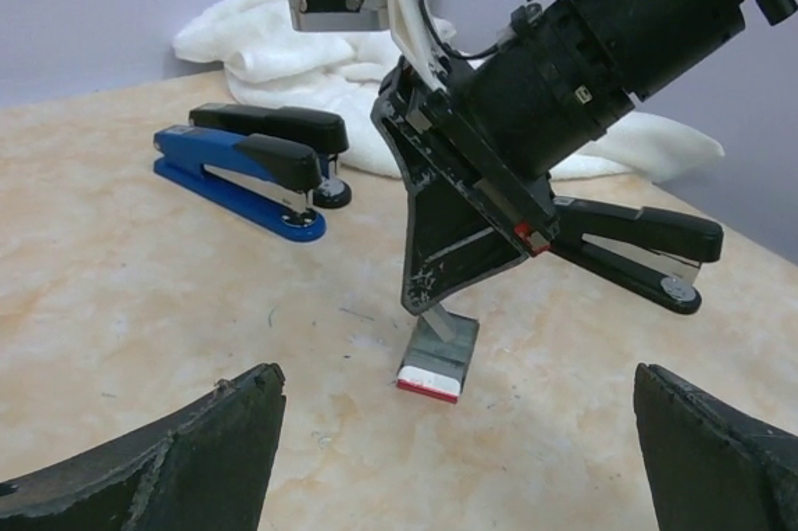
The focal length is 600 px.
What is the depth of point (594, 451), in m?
0.36
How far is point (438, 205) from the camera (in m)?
0.29
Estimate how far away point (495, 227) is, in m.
0.28
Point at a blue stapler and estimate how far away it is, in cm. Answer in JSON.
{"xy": [249, 156], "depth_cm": 43.0}
